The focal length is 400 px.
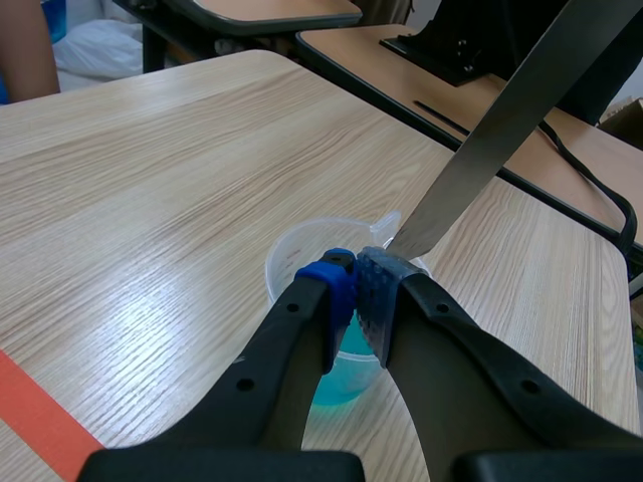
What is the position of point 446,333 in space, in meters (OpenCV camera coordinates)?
(0.025, 0.018, 0.080)

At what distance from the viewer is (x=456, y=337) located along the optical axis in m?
0.078

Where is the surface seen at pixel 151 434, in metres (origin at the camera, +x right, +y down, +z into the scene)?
(-0.096, 0.103, 0.215)

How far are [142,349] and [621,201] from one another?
0.669 metres

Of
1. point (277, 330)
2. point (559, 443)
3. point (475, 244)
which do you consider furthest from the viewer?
point (475, 244)

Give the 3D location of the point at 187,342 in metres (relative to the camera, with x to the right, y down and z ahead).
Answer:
(-0.089, 0.062, 0.256)

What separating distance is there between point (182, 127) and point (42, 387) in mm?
281

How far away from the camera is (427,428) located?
0.090m

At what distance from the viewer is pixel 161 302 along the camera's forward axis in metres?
0.269

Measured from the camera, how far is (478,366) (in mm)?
71

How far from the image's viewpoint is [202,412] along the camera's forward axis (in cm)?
6.1

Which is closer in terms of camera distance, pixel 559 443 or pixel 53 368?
pixel 559 443

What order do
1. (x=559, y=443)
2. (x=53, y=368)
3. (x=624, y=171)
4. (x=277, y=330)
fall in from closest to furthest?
1. (x=559, y=443)
2. (x=277, y=330)
3. (x=53, y=368)
4. (x=624, y=171)

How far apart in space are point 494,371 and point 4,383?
9.93 inches

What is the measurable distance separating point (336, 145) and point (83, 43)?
5.533 ft

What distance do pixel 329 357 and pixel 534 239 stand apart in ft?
1.437

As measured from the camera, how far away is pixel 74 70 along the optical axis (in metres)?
1.631

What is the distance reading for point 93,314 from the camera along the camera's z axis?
250 millimetres

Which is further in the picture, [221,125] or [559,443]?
[221,125]

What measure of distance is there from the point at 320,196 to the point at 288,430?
0.336 metres

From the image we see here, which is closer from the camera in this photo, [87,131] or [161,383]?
[161,383]

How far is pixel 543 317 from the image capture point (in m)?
0.378

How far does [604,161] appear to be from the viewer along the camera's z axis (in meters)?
0.750
